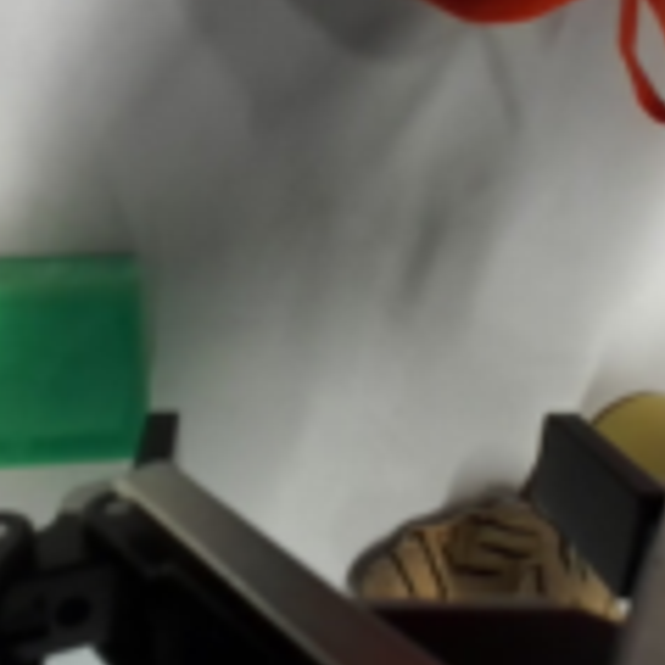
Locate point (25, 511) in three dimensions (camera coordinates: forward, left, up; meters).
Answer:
(0.244, 0.117, -0.069)

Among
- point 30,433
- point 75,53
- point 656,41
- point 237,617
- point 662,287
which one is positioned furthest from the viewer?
point 662,287

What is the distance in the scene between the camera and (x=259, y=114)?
23.2cm

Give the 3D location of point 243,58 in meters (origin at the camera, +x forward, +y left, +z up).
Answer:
(0.226, 0.030, 0.092)

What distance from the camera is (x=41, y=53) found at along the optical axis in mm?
208

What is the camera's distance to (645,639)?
0.08 meters

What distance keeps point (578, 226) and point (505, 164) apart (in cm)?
3.9

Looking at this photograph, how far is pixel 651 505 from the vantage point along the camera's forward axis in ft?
0.39

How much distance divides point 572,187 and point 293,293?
11.2 cm

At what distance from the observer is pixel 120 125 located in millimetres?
220

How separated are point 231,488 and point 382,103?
0.507 ft

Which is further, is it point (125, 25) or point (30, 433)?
point (125, 25)

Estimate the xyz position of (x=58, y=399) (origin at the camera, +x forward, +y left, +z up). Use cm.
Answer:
(18.3, 7.8, -1.9)

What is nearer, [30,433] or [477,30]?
[30,433]

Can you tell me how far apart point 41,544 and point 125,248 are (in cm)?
14.8

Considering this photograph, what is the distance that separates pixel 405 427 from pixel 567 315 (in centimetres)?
7.7

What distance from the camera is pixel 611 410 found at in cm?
29.8

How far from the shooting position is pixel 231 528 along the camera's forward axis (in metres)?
0.09

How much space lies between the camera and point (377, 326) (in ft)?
0.86

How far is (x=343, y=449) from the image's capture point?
27.2 cm

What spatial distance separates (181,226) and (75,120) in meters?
0.05

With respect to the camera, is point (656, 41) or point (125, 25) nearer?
point (125, 25)

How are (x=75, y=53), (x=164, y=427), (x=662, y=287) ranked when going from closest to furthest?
(x=164, y=427) < (x=75, y=53) < (x=662, y=287)
